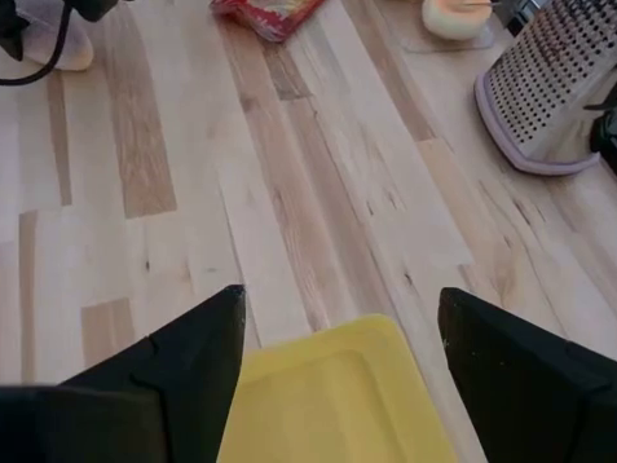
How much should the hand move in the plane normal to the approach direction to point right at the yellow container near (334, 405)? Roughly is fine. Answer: Go 1 cm to the right and 19 cm down.
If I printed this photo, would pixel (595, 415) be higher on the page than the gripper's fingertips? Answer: No.
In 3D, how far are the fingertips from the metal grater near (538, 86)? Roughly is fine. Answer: About 42 cm from the metal grater near (538, 86).
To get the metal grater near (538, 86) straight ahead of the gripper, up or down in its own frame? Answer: In the end effector's frame, pointing straight at the metal grater near (538, 86) requires the gripper to move up.
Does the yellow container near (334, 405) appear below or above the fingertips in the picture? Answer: The yellow container near (334, 405) appears below the fingertips in the picture.
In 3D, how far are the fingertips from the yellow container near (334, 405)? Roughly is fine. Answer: About 25 cm from the yellow container near (334, 405).
